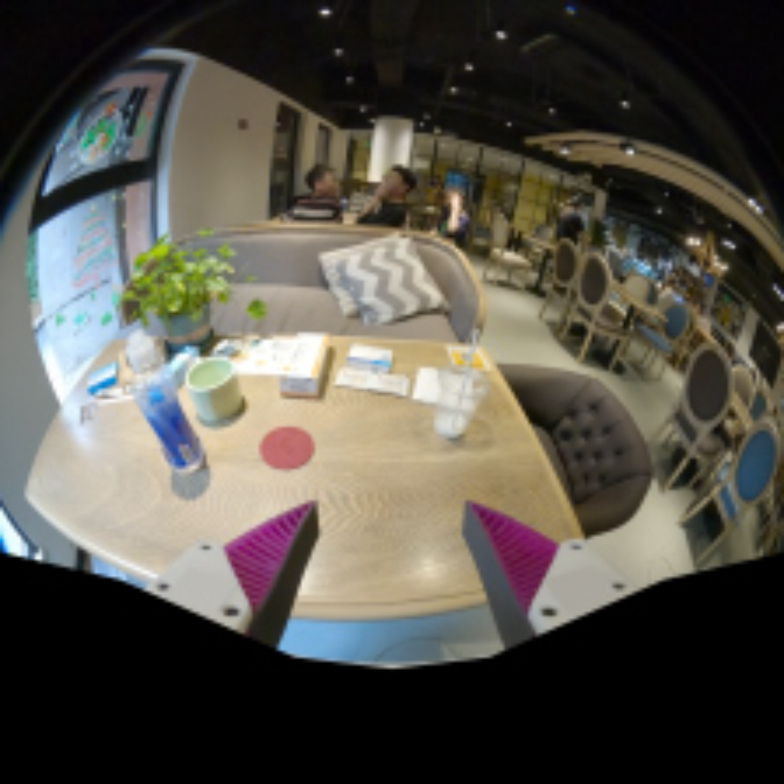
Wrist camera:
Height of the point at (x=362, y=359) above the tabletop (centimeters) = 1.7
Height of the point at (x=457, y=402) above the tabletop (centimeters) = 7.6
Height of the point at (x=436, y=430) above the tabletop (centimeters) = 0.0
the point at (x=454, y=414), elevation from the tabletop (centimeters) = 5.0
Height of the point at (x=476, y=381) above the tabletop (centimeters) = 10.6
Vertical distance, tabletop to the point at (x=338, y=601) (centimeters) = 0.0
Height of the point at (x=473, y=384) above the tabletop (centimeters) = 10.6
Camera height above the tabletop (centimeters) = 38.9
